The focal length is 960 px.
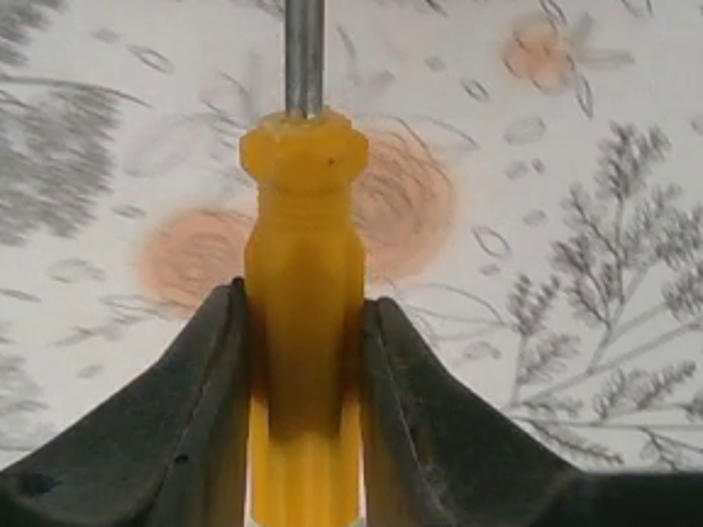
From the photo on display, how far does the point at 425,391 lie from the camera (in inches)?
4.06

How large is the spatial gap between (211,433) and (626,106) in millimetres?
149

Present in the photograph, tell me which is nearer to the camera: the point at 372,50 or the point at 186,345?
the point at 186,345

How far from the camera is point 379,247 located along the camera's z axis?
22.7cm

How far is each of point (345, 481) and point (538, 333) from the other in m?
0.104

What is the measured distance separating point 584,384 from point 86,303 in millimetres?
124

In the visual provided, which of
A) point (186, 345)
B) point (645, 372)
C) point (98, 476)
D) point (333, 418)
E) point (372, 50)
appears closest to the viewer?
point (98, 476)

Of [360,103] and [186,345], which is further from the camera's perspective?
[360,103]

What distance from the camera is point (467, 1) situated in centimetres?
20.4

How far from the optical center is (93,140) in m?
0.218

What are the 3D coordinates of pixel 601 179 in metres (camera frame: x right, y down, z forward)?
(0.057, -0.019, 0.219)

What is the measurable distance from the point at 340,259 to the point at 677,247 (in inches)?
4.79

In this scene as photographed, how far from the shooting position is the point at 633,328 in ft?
0.769

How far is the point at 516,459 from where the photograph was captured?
0.084m

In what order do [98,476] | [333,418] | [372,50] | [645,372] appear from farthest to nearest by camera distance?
1. [645,372]
2. [372,50]
3. [333,418]
4. [98,476]

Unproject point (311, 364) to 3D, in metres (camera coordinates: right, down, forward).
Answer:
(-0.006, 0.014, 0.135)

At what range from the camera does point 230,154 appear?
21.8 cm

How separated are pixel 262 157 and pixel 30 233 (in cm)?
11.6

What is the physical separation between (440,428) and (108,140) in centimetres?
14.7

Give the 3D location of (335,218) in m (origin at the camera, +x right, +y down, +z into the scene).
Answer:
(-0.002, -0.006, 0.131)

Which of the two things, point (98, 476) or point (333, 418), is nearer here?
point (98, 476)

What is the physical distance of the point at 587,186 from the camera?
0.722 ft

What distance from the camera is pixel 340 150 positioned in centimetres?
12.9
